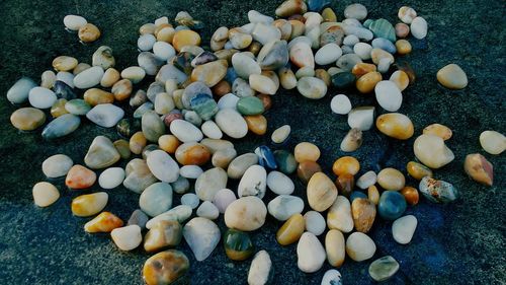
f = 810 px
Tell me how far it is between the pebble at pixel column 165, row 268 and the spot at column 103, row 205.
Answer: It comes to 9.5 cm.
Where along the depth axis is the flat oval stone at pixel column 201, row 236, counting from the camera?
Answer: Around 67.9 cm.
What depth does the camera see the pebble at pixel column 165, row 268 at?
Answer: 65.4 cm.
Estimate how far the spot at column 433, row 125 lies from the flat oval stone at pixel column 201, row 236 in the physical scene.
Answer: Around 25.2 cm.
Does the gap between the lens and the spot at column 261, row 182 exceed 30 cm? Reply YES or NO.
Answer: YES
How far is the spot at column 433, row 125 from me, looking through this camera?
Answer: 77.0 cm.
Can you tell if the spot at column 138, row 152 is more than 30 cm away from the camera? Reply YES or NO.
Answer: YES
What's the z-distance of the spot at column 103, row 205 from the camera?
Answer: The camera is 71.2 cm from the spot at column 103, row 205.
